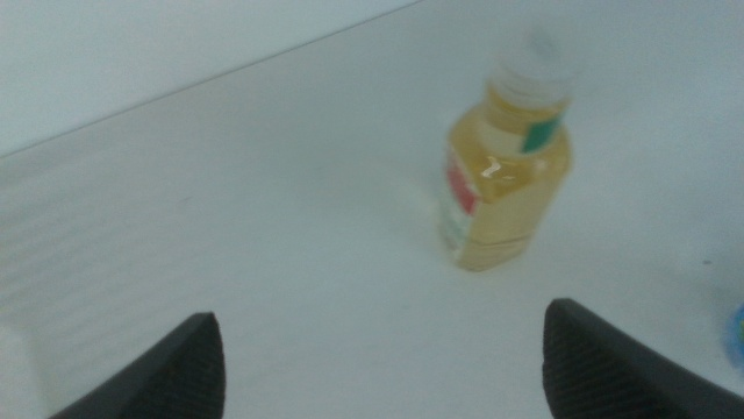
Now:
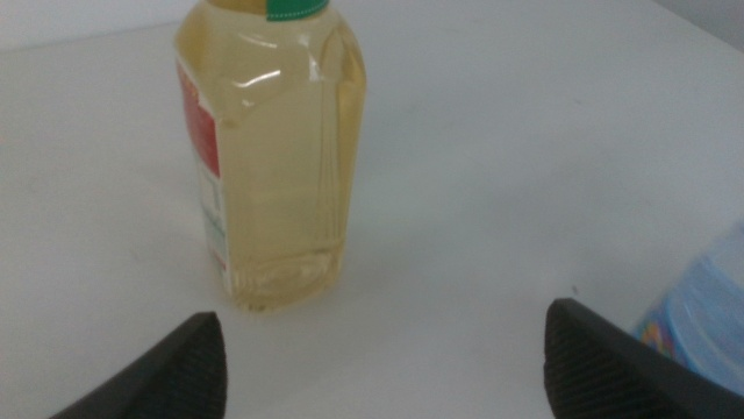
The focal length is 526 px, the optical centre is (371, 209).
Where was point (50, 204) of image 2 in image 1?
[330, 188]
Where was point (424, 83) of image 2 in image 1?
[596, 54]
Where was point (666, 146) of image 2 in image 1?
out of view
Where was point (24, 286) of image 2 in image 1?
[331, 249]
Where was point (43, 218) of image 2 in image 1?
[329, 199]
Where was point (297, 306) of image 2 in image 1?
[498, 269]
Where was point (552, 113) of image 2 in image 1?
[716, 83]
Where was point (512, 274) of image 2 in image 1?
[658, 248]
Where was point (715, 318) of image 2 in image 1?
out of view
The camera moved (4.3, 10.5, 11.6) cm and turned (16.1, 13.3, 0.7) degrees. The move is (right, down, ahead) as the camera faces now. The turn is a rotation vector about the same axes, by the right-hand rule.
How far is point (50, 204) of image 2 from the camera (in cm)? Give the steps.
Match in image 1: (330, 188)
Lens distortion: small
With the camera's turn undone = (330, 188) rotated by (-16.1, -13.3, -0.7) degrees = (199, 343)
Shift in x = 199 - 50 = 149 px
Pixels from centre = 199 - 371 = -172 px
Depth = (focal length * move right - pixels from centre * move ahead) / shift = (526 * 4.3 - (-172) * 11.6) / 149 = (2261.8 - (-1995.2)) / 149 = 4257 / 149 = 28.6 cm
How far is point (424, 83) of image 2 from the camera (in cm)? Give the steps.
Match in image 1: (596, 54)
Lens distortion: small
With the camera's turn undone = (596, 54) rotated by (-16.1, -13.3, -0.7) degrees = (455, 210)
Shift in y = 210 - 83 = 127 px
Pixels from centre = 210 - 209 = 1 px
Depth = (focal length * move down - pixels from centre * move ahead) / shift = (526 * 10.5 - 1 * 11.6) / 127 = (5523 - 11.6) / 127 = 5511.4 / 127 = 43.4 cm
